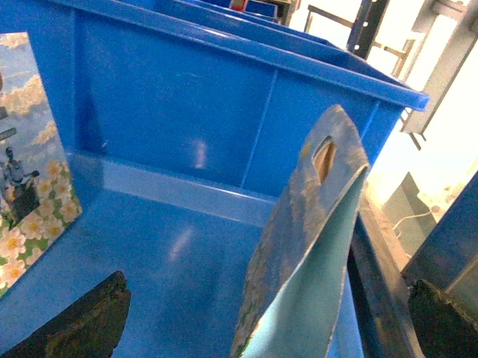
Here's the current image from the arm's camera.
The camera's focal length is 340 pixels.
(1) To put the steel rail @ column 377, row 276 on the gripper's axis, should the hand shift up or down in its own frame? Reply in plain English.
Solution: In the gripper frame, the vertical direction toward the steel rail @ column 377, row 276 is down.
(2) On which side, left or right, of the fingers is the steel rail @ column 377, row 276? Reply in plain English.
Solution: The lateral correction needed for the steel rail @ column 377, row 276 is to the right.
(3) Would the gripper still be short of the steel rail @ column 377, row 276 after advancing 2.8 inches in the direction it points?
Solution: Yes.
